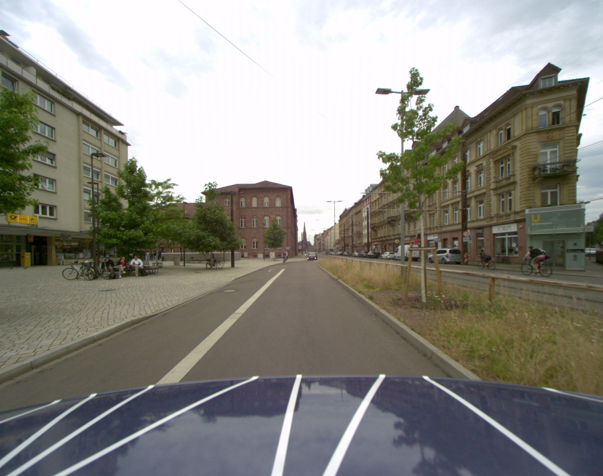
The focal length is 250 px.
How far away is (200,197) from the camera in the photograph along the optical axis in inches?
871

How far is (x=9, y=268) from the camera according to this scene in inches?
828

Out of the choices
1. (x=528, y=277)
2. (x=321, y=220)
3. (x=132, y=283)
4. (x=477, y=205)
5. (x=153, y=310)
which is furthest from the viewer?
(x=321, y=220)

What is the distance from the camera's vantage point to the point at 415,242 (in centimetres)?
4479

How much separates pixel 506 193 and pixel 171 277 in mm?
31362

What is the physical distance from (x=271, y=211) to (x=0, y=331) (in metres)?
53.9

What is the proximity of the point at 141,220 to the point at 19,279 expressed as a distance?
7115mm

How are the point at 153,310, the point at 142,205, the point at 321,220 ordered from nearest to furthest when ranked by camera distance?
the point at 153,310 < the point at 142,205 < the point at 321,220

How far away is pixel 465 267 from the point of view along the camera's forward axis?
914 inches

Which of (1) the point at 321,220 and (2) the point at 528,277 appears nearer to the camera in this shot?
(2) the point at 528,277

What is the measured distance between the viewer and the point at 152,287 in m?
11.6

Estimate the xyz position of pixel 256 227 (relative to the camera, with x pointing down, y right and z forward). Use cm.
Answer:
(-236, -1061, 5803)

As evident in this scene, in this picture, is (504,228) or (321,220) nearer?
(504,228)

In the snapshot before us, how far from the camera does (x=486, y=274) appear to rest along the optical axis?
16160 millimetres

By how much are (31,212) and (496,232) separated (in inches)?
1331

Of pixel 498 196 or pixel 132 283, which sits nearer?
pixel 132 283

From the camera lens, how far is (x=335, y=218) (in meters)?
35.4

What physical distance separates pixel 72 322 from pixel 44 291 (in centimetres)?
736

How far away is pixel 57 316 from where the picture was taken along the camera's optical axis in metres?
6.38

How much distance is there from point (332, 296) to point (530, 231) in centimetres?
1857

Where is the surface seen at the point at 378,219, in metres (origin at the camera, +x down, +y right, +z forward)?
(-4.83, 20.54, 66.36)

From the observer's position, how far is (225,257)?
3580 centimetres

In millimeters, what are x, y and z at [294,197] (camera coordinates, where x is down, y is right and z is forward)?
(-11020, -2054, 69364)
